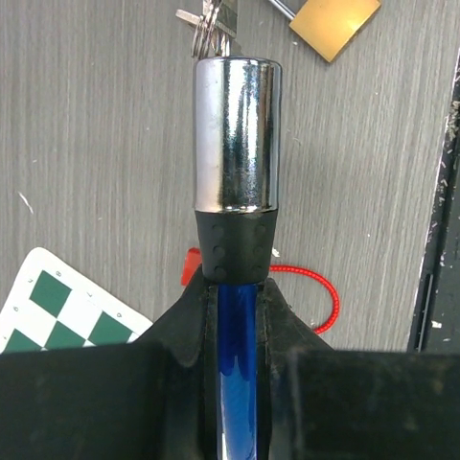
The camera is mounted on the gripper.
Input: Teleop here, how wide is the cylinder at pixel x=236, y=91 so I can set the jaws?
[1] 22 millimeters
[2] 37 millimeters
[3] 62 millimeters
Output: 1
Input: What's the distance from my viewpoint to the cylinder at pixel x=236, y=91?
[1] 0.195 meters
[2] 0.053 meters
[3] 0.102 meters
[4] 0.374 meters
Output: 3
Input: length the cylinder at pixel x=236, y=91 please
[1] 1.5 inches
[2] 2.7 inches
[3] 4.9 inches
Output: 1
